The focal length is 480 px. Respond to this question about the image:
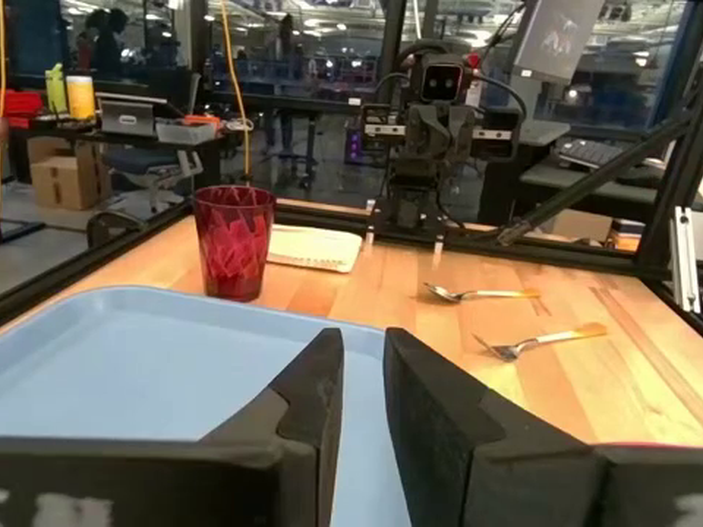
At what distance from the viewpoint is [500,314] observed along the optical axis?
592 mm

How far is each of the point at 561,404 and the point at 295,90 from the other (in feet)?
10.70

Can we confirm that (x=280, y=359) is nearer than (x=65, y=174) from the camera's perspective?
Yes

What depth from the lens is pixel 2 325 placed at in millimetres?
411

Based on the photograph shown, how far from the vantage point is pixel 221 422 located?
0.35m

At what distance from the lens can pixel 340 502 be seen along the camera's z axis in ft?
0.98

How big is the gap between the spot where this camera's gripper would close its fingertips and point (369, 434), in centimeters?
27.4

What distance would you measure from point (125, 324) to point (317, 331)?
0.620 feet

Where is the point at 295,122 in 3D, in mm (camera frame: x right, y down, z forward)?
(-411, -1009, 3374)

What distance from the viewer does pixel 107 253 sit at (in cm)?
57.2

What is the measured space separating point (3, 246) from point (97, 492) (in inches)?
126.94

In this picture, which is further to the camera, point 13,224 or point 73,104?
point 13,224

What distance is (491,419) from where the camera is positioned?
0.07m

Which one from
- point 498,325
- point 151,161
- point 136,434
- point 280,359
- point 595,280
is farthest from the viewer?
point 151,161

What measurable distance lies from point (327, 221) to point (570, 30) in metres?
0.91

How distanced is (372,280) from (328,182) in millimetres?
2919

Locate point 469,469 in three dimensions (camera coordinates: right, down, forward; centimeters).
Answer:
(1.5, 2.6, 6.1)

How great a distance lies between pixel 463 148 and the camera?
0.56 meters

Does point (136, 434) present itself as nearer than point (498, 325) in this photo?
Yes

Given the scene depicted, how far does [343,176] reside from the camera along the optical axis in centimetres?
346.8

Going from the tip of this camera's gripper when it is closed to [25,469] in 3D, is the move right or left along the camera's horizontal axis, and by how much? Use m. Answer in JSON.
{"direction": "left", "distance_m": 0.026}

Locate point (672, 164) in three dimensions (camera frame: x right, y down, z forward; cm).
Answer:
(46.0, -14.2, 71.2)

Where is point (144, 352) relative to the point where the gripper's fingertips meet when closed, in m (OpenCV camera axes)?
(-0.190, 0.060, 0.305)

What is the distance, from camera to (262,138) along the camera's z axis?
3.42m

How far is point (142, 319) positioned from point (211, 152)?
2.04 m

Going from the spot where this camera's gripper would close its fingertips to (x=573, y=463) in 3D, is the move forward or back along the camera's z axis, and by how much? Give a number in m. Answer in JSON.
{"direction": "back", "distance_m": 0.069}

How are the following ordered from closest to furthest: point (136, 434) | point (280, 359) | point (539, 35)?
point (136, 434)
point (280, 359)
point (539, 35)
